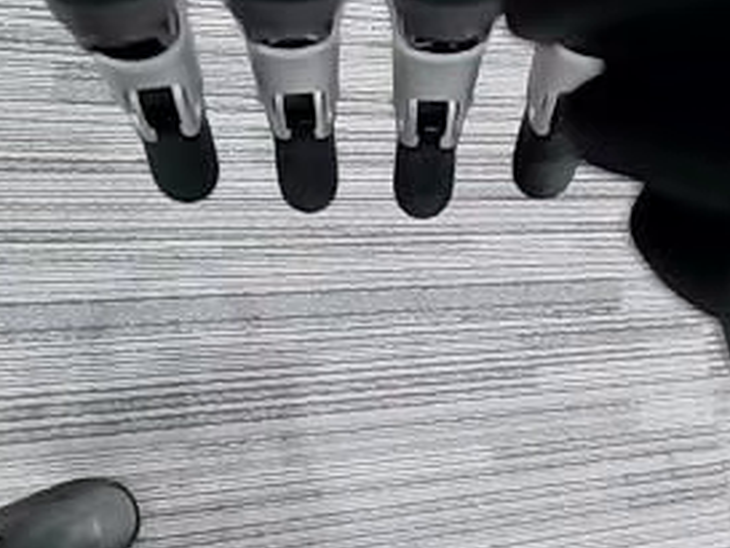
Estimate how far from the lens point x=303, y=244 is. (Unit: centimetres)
Approximately 67.5 cm.
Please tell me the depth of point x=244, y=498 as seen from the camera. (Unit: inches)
Approximately 24.8 in.
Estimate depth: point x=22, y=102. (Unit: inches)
Approximately 24.7 in.
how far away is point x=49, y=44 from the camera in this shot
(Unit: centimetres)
Approximately 64.1 cm.
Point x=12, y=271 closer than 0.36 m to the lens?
No.
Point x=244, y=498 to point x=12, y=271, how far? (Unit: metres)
Approximately 0.234 m.
